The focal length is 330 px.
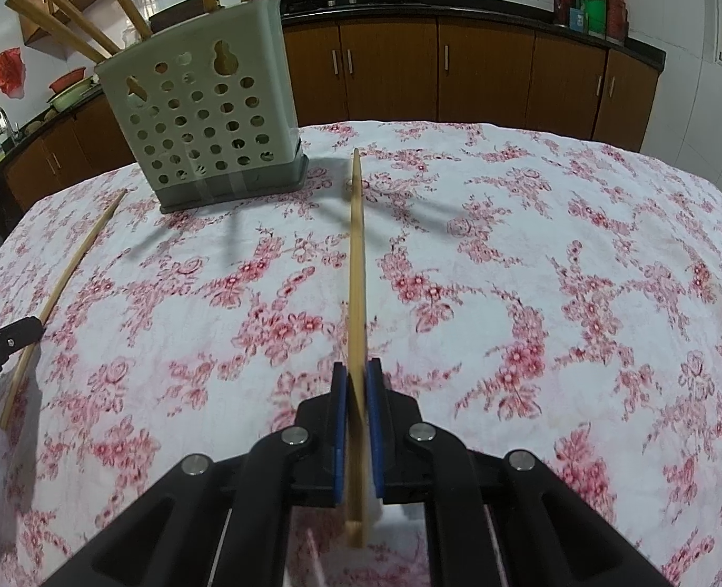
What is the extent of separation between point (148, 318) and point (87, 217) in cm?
22.9

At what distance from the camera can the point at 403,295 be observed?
0.522 ft

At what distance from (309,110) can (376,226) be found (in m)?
1.28

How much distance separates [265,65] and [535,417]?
0.763 ft

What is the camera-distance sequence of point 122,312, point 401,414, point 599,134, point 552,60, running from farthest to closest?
point 599,134 → point 552,60 → point 122,312 → point 401,414

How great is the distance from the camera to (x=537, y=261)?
0.553ft

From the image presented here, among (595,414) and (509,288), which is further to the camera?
(509,288)

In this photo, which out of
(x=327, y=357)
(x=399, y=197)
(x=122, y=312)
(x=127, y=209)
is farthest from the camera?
(x=127, y=209)

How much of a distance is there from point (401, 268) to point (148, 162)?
0.683 ft

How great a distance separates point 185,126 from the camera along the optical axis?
179 mm

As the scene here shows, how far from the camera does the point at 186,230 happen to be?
21.4 centimetres

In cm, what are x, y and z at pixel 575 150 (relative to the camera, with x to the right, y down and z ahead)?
(23.7, -15.7, 27.2)

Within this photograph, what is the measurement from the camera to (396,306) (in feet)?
0.51

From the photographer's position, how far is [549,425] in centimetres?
10.9

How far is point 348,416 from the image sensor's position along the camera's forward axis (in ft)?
0.39

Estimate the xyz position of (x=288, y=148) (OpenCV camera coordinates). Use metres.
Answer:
(-0.050, -0.102, 0.208)

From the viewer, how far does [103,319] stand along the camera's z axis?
0.16 meters

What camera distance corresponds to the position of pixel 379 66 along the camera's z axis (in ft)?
3.47

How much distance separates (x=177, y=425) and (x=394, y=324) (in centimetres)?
11.1

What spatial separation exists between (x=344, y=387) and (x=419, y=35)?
1.34m

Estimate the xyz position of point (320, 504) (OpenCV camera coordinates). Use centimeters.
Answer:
(-1.0, 5.1, 6.6)

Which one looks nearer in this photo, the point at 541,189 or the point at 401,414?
the point at 401,414

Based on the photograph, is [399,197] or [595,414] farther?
[399,197]
